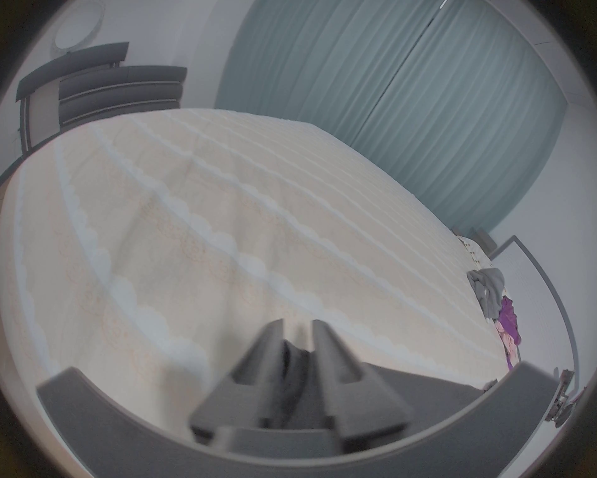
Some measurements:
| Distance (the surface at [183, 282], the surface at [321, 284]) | 11.1 cm |
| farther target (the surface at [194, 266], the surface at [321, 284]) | the surface at [321, 284] |
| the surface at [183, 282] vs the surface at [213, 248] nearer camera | the surface at [183, 282] |
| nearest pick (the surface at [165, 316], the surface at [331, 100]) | the surface at [165, 316] |
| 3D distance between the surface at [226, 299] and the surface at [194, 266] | 3.3 cm |
